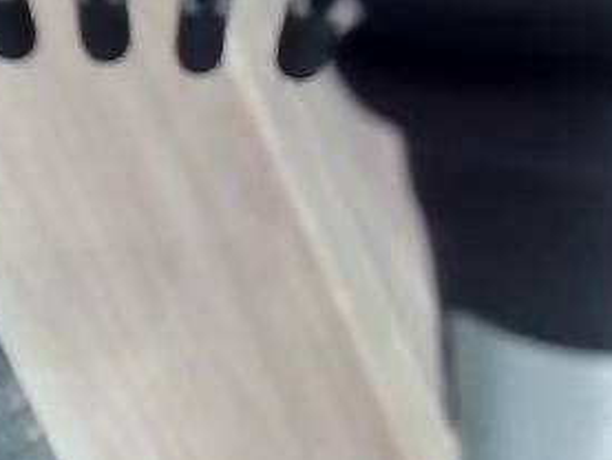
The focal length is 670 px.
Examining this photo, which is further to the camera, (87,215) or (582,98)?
(87,215)

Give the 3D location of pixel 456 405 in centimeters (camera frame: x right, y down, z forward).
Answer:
(1.4, 1.6, 6.6)

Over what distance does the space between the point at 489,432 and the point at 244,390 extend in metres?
0.668

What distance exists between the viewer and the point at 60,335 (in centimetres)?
58.0

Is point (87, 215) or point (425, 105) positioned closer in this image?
point (425, 105)

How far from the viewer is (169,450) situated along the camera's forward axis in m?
0.642

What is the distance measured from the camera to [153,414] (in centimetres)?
63.6

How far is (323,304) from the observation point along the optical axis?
803 millimetres

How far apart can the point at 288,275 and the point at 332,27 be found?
2.138 feet

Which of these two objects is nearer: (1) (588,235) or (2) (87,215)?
(1) (588,235)

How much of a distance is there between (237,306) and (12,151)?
28.5 cm

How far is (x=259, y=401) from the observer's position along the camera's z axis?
2.369 feet

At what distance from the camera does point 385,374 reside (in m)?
0.837

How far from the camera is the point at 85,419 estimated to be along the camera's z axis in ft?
1.925

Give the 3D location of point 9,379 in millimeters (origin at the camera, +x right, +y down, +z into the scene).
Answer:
(-276, 139, 603)

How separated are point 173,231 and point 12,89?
0.209 meters

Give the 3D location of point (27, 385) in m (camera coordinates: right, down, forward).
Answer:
(-0.258, 0.144, 0.602)

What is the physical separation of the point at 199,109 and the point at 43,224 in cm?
21.9

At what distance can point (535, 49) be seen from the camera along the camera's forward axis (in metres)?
0.049

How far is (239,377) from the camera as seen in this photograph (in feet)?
2.324

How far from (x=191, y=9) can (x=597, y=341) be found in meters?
0.118
